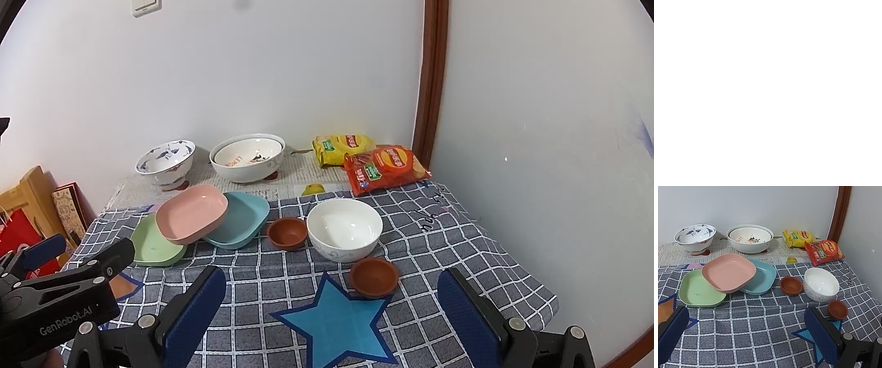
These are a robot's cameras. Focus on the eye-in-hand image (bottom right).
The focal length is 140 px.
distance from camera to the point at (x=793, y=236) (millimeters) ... 615
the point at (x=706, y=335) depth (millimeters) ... 276
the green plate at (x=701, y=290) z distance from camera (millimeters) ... 375
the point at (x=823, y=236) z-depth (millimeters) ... 813
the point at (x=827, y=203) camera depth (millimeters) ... 666
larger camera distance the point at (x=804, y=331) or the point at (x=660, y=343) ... point at (x=804, y=331)
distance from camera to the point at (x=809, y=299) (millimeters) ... 422
